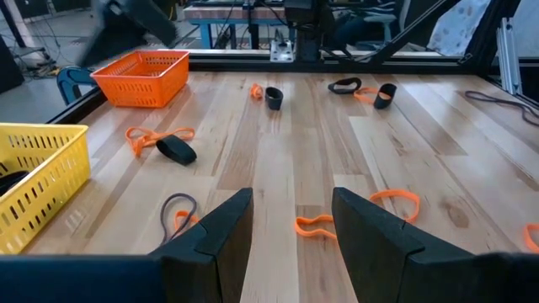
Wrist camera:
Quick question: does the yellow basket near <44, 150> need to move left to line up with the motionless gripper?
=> No
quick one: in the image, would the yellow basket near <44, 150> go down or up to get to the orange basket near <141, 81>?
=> Up
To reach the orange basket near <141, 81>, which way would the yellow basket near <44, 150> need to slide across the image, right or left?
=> Right
